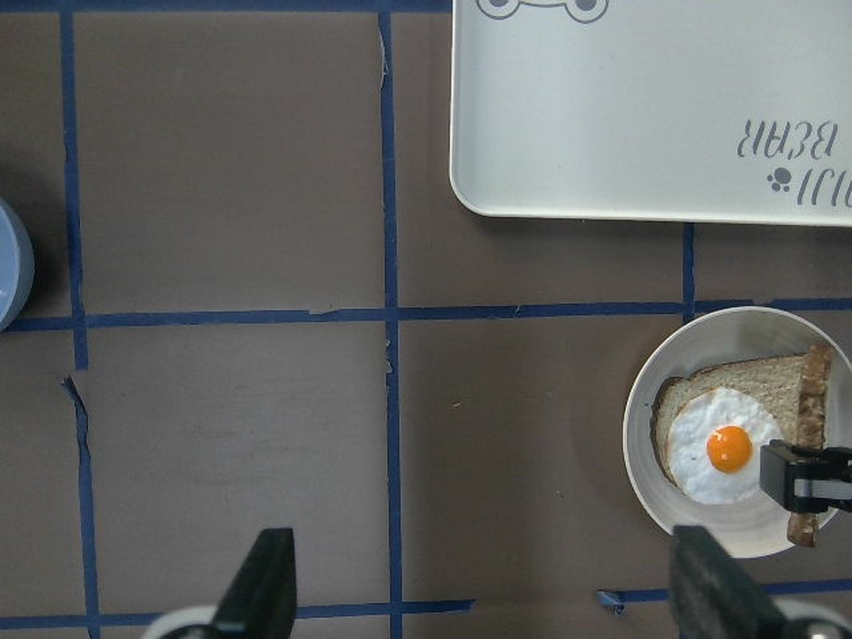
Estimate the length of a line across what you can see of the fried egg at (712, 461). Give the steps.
True span ≈ 9.0 cm
Edges: (696, 499), (742, 393)
Span in pixels = sqrt((742 - 696)^2 + (499 - 393)^2) = 116 px
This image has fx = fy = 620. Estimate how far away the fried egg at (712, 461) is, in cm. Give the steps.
Depth = focal length * true span / span in pixels = 620 * 9.0 / 116 = 48.1 cm
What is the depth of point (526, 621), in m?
0.50
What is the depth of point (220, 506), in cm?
48.6
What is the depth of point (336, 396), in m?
0.49
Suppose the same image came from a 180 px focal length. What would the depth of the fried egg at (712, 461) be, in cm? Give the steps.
Depth = focal length * true span / span in pixels = 180 * 9.0 / 116 = 14.0 cm
